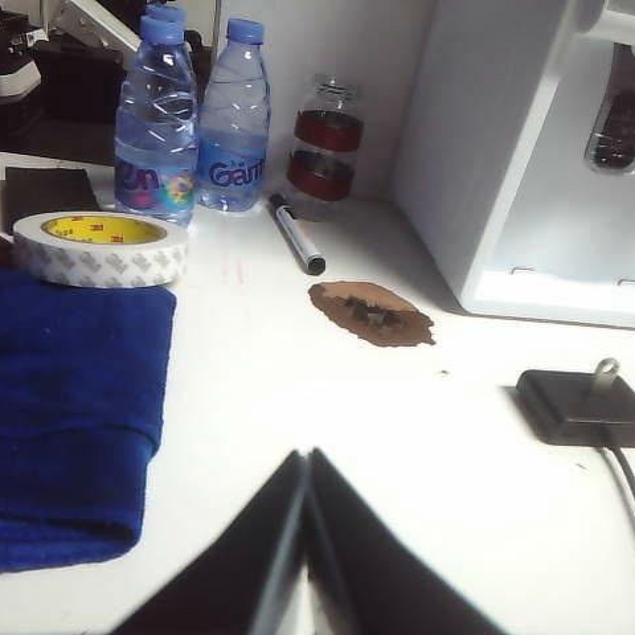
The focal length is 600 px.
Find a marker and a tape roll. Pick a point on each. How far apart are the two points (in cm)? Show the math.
Marker: pixel (312, 261), depth ≈ 49.9 cm
Tape roll: pixel (98, 250), depth ≈ 38.0 cm
Gap across the image ≈ 13.7 cm
Depth gap = 49.9 − 38.0 = 11.9 cm
Total distance = √(gap across the image² + depth gap²) = √(13.7² + 11.9²) = 18.1 cm
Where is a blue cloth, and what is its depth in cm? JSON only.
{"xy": [19, 384], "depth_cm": 28.6}
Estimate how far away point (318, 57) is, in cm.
57.2
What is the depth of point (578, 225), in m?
0.49
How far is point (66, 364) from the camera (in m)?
0.31
